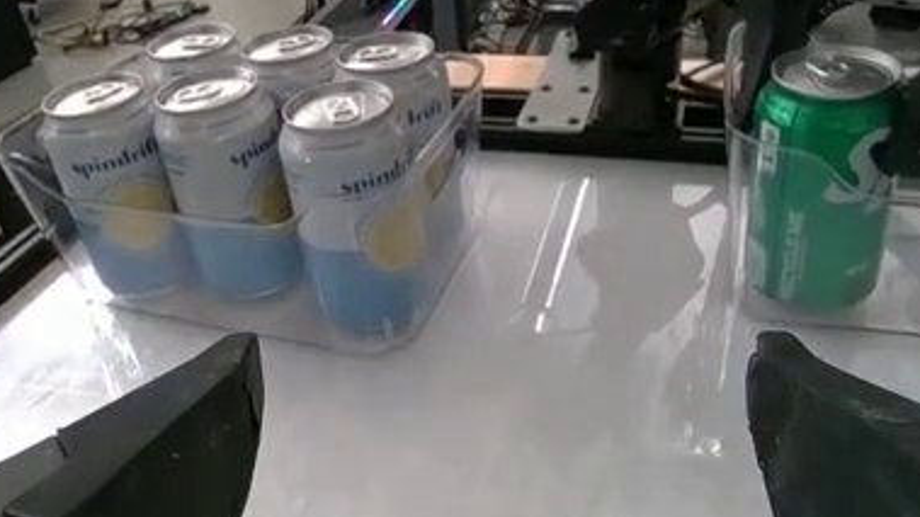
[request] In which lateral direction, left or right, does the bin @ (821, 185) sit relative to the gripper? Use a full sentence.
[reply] For alignment with the bin @ (821, 185), the direction of travel is right.
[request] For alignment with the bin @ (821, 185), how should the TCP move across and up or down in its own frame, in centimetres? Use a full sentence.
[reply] The alignment correction needed for the bin @ (821, 185) in the gripper frame is 16.3 centimetres to the right and 4.2 centimetres down.
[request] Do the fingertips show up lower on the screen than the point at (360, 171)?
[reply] Yes.
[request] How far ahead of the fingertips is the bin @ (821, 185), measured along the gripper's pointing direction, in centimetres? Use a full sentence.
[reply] The axial distance from the jaws to the bin @ (821, 185) is 24.7 centimetres.
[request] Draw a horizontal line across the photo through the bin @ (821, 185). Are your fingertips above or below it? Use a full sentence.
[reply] In the photo, the fingertips are below the bin @ (821, 185).
